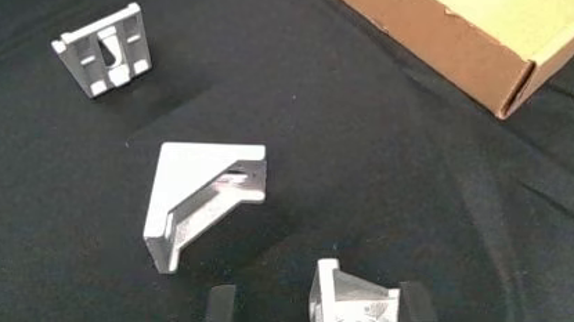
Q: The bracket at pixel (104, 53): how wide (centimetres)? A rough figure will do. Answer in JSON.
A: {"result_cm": 4}
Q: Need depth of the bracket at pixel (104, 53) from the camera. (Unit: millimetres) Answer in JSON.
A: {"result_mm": 253}
